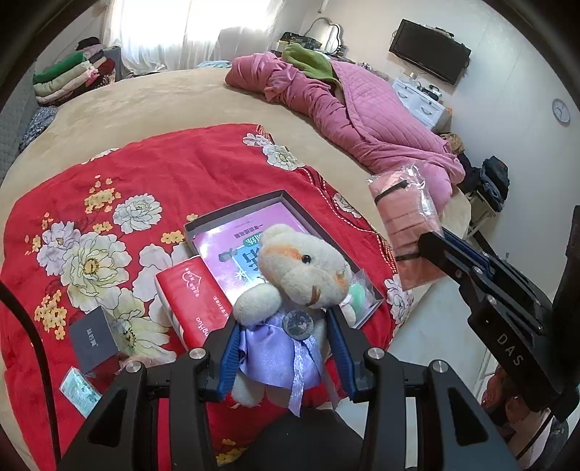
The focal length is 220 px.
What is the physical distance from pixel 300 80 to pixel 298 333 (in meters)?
1.04

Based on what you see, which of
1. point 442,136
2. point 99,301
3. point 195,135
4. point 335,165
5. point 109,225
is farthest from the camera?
point 442,136

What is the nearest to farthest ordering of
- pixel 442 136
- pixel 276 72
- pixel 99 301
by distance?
1. pixel 99 301
2. pixel 276 72
3. pixel 442 136

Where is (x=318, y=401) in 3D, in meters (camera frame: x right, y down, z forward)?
(0.049, 0.242, 0.304)

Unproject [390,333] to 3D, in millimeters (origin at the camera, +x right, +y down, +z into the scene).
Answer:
(209, 163, 398)

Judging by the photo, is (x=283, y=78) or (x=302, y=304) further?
(x=283, y=78)

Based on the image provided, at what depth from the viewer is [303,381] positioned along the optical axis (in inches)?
3.82

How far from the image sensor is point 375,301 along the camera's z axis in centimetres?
37.3

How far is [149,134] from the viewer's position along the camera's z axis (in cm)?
53.5

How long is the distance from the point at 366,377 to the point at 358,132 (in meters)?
0.80

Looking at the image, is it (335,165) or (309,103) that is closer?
(335,165)

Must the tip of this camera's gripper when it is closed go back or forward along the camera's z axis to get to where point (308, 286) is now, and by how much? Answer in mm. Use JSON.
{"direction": "back", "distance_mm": 27}

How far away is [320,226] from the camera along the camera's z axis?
16.90 inches

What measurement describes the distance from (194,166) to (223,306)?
39.7 centimetres

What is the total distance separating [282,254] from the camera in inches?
4.49

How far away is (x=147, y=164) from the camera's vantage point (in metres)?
0.45

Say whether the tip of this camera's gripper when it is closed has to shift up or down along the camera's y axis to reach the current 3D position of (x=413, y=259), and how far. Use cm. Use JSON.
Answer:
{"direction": "up", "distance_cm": 3.0}

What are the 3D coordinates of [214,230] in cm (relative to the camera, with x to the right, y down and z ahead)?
(-13.4, -4.1, 39.0)

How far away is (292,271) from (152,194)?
0.45 m

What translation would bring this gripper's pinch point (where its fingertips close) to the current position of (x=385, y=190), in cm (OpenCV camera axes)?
(7.6, -8.4, 2.7)

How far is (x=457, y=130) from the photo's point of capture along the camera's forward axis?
1415mm

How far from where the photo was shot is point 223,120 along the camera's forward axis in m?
0.67

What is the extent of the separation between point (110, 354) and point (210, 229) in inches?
10.71

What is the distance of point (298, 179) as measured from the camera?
1.711ft

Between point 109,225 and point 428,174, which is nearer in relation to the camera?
point 109,225

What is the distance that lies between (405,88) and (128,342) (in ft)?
7.86

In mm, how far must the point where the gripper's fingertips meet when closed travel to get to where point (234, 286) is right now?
234
